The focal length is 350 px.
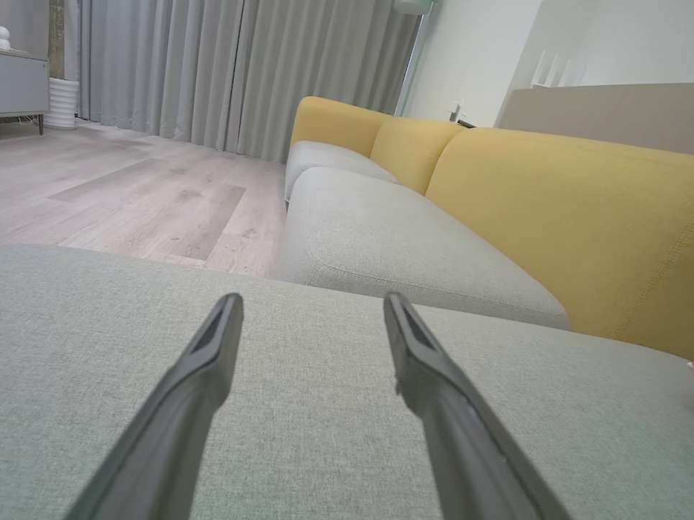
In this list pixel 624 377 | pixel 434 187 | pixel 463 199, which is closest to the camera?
pixel 624 377

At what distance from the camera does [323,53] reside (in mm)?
3277

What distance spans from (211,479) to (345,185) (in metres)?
1.062

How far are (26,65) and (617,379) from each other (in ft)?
9.758

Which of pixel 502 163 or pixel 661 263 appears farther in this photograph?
pixel 502 163

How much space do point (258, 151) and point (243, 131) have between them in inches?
9.20

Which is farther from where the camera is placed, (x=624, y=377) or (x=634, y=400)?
(x=624, y=377)

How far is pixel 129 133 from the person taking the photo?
3.017m

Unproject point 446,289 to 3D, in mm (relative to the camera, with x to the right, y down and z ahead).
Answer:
(175, 54, 647)

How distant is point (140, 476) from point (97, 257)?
0.403 meters

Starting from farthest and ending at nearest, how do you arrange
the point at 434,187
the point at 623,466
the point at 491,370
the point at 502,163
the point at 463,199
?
the point at 434,187
the point at 463,199
the point at 502,163
the point at 491,370
the point at 623,466

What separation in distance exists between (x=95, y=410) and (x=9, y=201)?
155.1 centimetres

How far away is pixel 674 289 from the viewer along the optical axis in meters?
0.672

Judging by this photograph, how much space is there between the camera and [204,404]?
6.9cm

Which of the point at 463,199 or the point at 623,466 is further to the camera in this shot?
the point at 463,199

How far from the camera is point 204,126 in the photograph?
332.0 cm

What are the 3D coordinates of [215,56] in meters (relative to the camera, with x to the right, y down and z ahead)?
(-1.187, -1.847, 3.127)

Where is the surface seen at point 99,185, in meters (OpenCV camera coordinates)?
(-1.203, -0.365, 1.602)

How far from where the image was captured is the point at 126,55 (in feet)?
9.796

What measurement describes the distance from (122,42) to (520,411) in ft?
13.053

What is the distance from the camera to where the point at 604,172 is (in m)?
0.827

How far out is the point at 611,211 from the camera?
0.774 m

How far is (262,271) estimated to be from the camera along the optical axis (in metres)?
1.251
